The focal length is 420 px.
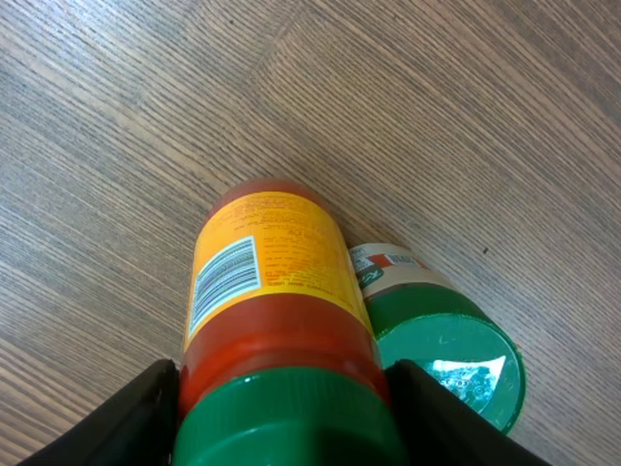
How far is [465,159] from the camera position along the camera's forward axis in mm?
216

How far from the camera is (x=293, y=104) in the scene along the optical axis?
0.200 m

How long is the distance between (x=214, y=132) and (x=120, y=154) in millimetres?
46

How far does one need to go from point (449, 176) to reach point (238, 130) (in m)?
0.108

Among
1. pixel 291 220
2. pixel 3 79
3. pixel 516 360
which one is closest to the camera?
pixel 291 220

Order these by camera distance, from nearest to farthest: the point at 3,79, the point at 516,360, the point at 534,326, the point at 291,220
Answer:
the point at 291,220 < the point at 516,360 < the point at 3,79 < the point at 534,326

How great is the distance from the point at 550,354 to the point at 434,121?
0.503 ft

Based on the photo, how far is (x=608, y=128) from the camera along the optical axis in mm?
222

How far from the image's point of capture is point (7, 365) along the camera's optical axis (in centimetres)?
21.3

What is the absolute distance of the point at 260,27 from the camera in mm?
190

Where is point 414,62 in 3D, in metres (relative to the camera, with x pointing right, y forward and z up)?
(0.049, 0.202, 0.081)

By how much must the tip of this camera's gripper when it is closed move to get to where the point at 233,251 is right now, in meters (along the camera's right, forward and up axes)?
(-0.014, 0.014, 0.029)

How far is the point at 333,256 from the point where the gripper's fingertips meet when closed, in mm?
35

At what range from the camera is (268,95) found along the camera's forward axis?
0.197m

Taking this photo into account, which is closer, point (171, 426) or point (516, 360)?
point (171, 426)

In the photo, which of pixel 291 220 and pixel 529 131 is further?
pixel 529 131

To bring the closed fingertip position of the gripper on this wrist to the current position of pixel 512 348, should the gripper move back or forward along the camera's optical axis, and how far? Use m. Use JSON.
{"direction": "forward", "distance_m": 0.051}

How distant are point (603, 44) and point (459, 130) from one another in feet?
0.262

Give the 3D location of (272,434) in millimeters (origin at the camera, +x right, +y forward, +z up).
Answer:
(-6, 64, -31)

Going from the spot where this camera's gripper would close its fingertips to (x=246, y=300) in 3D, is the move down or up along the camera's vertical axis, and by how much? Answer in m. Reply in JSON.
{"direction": "up", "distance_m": 0.019}

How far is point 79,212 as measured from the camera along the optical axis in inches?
7.82

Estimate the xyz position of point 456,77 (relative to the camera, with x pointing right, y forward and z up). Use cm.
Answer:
(7.0, 20.6, 7.5)

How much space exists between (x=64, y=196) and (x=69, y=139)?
2.7 cm

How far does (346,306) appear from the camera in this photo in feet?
0.316

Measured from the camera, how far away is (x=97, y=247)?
20.4cm

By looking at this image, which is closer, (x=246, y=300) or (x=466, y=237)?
(x=246, y=300)
